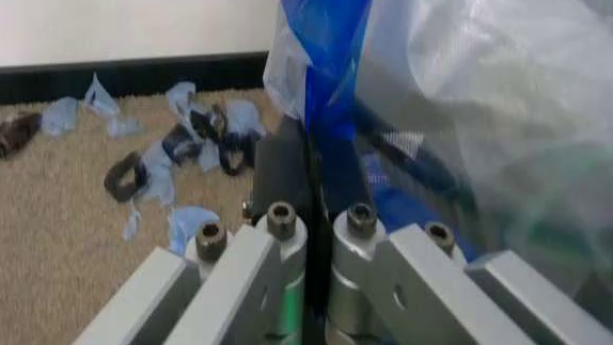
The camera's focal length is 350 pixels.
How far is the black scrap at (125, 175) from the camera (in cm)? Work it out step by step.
Real span ≈ 4.8 cm
Edge pixels: (115, 164), (139, 190)
Span in pixels = √((139 - 115)² + (190 - 164)²) = 35 px
Distance from the camera = focal length × real span / span in pixels = 350 × 4.8 / 35 = 48.0 cm
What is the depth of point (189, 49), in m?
0.518
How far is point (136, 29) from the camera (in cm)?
49.0
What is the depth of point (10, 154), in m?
0.465
